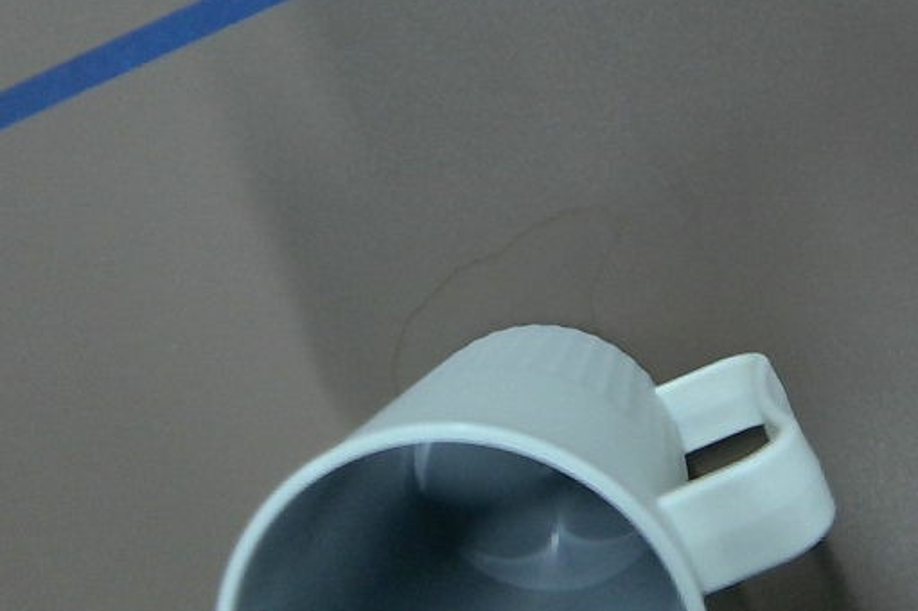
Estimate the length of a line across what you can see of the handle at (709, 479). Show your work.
Real span ≈ 2.8 cm
Edge pixels: (657, 504), (804, 435)
Apparent span = √((804 - 657)² + (504 - 435)²) = 162 px
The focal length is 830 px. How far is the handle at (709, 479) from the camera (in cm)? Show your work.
Distance from the camera = focal length × real span / apparent span = 830 × 2.8 / 162 = 14.3 cm
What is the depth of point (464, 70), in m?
0.228
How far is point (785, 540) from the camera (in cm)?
14.1
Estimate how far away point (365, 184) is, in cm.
23.3
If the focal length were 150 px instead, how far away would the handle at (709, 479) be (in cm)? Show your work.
Distance from the camera = focal length × real span / apparent span = 150 × 2.8 / 162 = 2.6 cm
